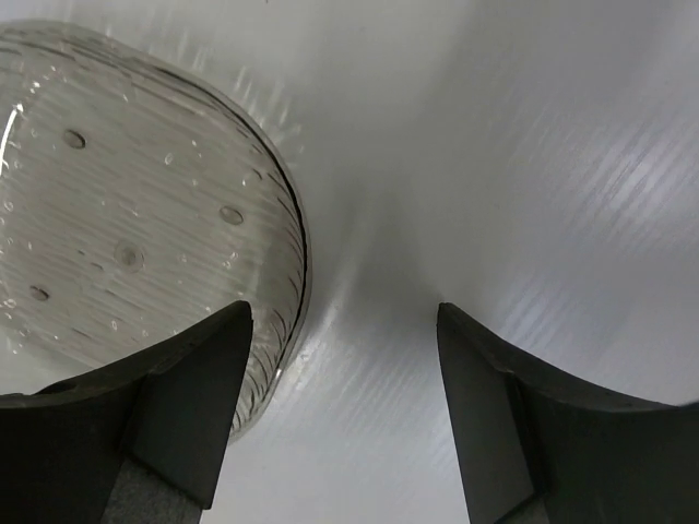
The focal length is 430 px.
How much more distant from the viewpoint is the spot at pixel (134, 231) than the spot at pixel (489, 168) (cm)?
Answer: 2.2 cm
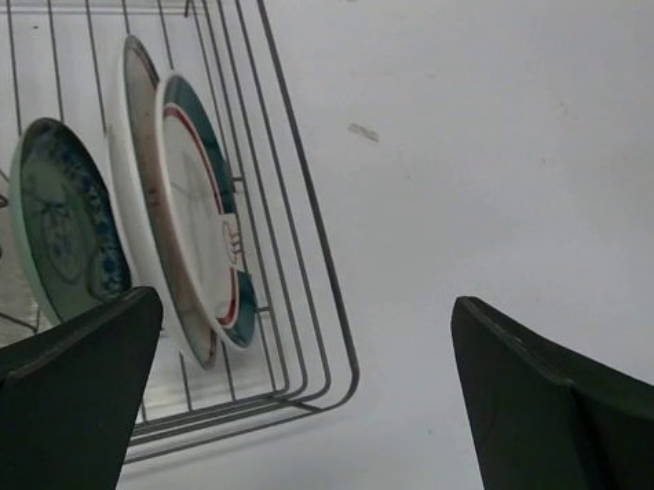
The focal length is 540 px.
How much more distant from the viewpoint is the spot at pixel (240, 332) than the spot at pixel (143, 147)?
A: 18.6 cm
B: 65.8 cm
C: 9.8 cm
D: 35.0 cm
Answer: C
